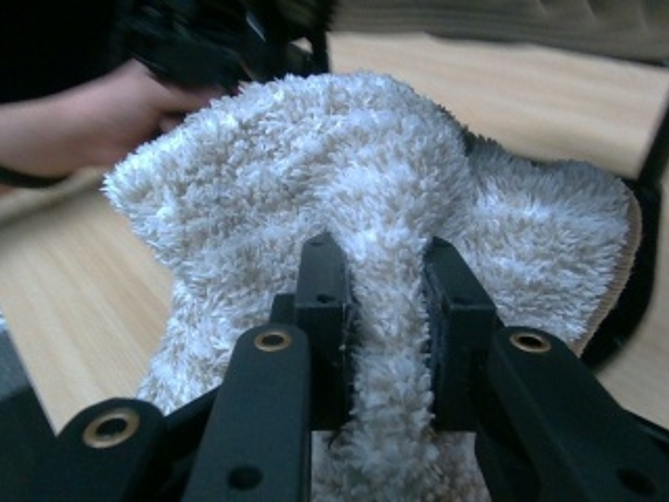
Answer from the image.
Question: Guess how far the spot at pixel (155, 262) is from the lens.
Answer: approx. 31.2 centimetres

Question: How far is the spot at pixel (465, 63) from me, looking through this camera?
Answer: approx. 52.9 centimetres

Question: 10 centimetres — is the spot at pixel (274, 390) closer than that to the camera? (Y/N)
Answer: Y

